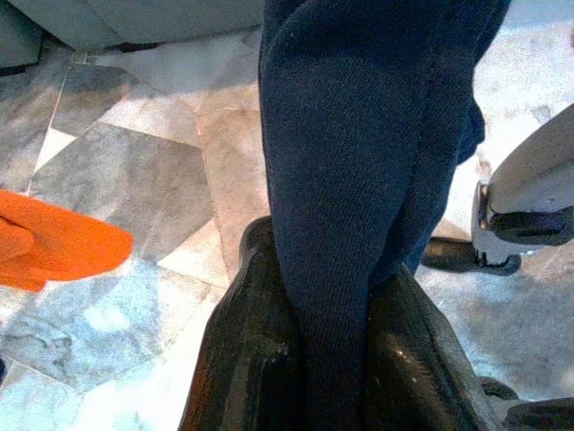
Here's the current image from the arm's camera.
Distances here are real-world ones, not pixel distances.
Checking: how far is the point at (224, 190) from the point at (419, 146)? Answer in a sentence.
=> They're about 79.1 centimetres apart.
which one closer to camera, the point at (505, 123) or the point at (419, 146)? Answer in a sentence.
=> It looks like the point at (419, 146) is nearer.
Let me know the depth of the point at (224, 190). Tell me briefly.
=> Somewhere near 83.8 centimetres.
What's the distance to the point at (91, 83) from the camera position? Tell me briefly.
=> Roughly 98.7 centimetres.
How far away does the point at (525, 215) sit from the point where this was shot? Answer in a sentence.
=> The camera is 38.1 centimetres from the point at (525, 215).
